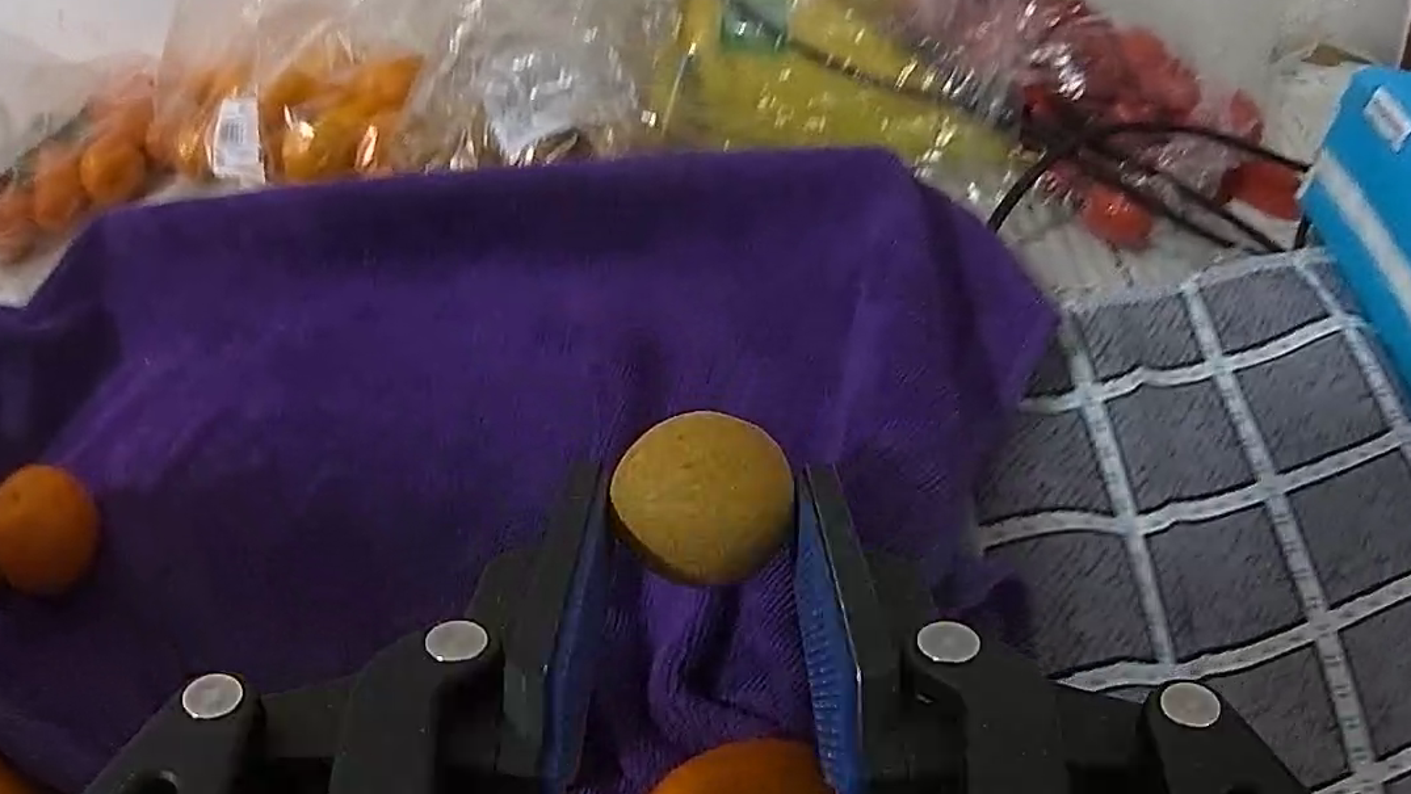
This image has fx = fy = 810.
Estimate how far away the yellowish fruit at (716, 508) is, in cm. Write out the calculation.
Physical span: about 2.6 cm
Opposite edges: (643, 435), (768, 560)
Span in pixels = sqrt((768 - 643)^2 + (560 - 435)^2) = 177 px
Depth = focal length * physical span / span in pixels = 810 * 2.6 / 177 = 11.9 cm
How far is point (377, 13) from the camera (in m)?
0.319
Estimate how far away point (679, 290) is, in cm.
23.6
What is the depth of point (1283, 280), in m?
0.191
